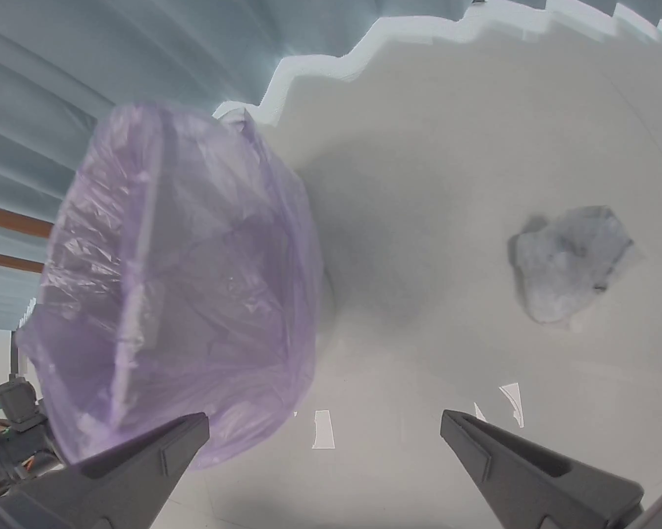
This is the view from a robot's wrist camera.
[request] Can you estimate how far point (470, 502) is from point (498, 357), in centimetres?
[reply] Looks like 16.9 cm.
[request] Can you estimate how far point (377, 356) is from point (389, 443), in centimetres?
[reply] Looks like 10.1 cm.
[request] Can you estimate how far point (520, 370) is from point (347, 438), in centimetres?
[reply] Looks like 20.7 cm.
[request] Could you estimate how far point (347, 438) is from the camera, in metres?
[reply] I'd estimate 0.254 m.
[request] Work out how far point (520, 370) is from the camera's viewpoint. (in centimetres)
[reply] Maybe 20.8 cm.
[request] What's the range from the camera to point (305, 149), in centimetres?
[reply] About 38.8 cm.
